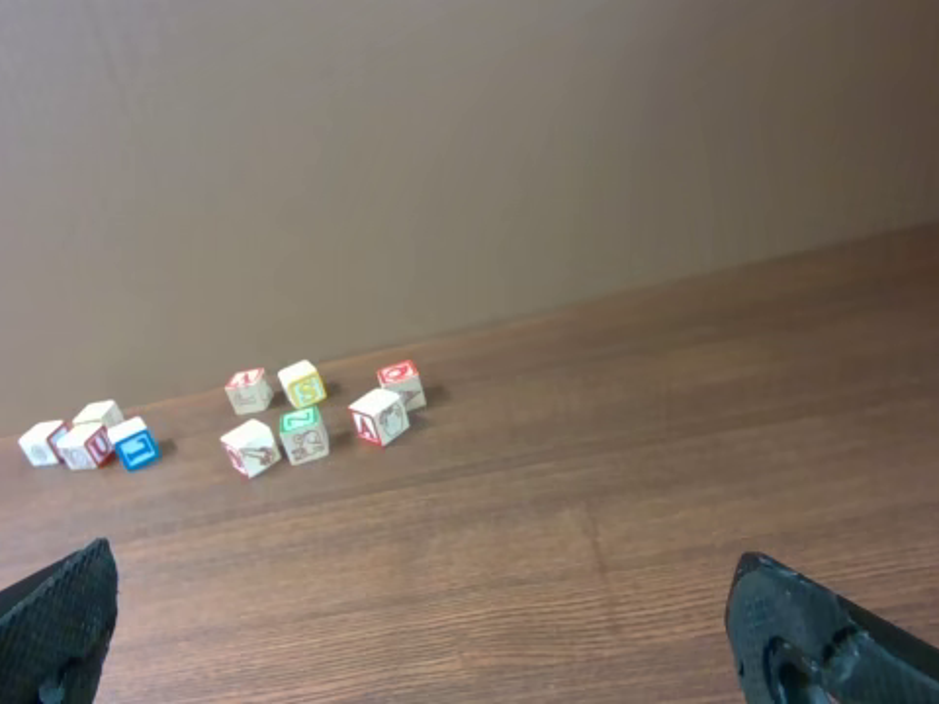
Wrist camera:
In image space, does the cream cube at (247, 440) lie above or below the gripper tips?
above
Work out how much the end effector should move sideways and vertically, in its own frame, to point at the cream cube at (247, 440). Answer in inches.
5.2 inches left, 7.4 inches down
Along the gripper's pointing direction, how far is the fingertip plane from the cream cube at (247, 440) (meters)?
0.332 meters
